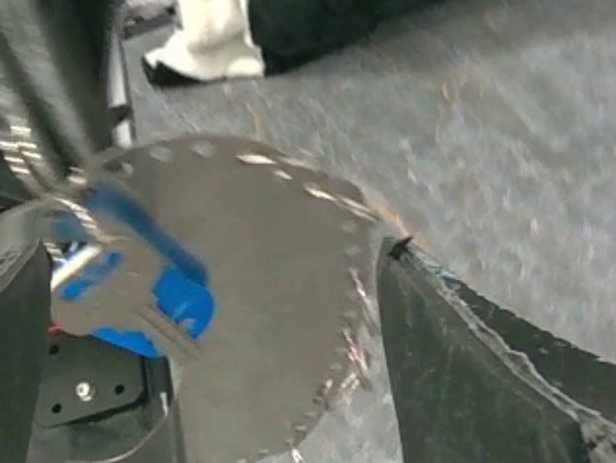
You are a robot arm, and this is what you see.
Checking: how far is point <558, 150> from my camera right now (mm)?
Approximately 529 millimetres

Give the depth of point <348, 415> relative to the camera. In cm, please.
Approximately 46.6 centimetres

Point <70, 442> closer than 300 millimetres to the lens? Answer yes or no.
No

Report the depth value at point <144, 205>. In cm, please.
Approximately 17.4 centimetres

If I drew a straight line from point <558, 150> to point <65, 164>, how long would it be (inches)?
Approximately 16.3 inches

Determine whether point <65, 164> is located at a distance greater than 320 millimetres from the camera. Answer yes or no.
No

